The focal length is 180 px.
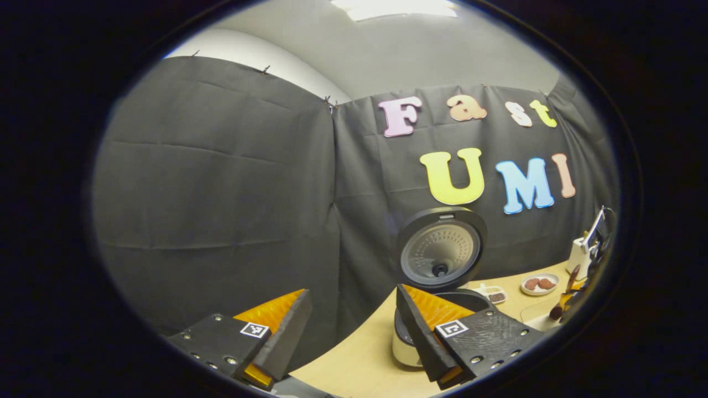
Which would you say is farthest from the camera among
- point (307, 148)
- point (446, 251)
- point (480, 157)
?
point (307, 148)

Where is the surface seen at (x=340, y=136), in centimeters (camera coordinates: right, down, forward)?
(-10.4, -52.4, 119.8)

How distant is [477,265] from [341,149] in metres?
1.08

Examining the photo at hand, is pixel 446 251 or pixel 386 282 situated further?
pixel 386 282

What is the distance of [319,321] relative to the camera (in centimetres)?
74.5

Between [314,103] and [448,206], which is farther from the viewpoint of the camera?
[314,103]

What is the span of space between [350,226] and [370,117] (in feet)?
2.83

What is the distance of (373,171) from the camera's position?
3.401 feet

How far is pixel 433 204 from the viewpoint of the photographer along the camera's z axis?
85.7 cm

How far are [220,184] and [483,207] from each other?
121.7 cm

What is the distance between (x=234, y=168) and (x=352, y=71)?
2.75 metres

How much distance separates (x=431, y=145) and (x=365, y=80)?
8.135 ft

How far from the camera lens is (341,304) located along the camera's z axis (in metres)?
0.93

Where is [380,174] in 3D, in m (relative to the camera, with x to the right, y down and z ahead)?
(0.152, -0.170, 1.011)

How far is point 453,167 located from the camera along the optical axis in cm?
84.0

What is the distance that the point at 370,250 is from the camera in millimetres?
958

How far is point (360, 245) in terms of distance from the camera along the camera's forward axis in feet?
3.23

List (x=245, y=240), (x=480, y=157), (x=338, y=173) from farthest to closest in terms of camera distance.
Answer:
1. (x=338, y=173)
2. (x=480, y=157)
3. (x=245, y=240)

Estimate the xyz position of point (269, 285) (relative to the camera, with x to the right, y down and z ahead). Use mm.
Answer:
(-370, 420, 614)

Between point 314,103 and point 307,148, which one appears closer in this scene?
point 307,148

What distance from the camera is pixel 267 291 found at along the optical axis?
59.7 centimetres

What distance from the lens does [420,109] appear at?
98.7 centimetres

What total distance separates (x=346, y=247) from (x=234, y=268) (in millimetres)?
646
